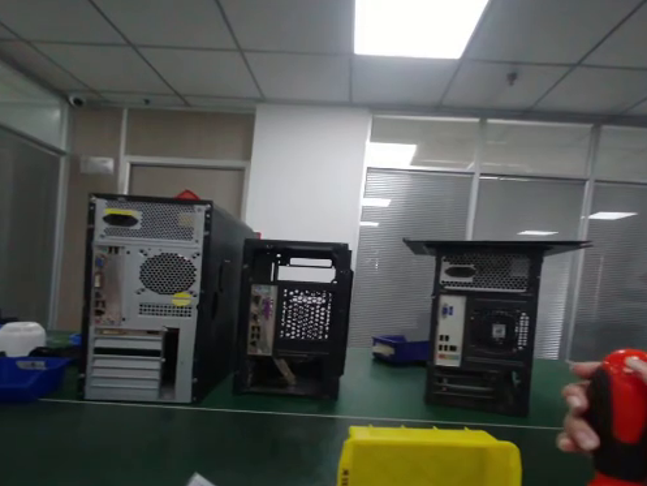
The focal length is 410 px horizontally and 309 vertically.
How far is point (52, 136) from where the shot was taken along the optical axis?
3864 mm

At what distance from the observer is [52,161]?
3925mm

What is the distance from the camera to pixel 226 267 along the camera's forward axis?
0.729 m

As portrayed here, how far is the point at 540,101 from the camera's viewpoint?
2.970m

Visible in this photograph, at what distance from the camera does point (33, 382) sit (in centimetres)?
60.5

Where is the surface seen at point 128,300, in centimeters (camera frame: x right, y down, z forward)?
(-30.8, 12.3, 64.4)

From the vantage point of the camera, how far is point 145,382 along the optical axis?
62.9cm

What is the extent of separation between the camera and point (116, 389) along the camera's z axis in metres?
0.629

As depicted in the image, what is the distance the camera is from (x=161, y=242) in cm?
65.0

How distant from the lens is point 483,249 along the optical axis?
27.32 inches
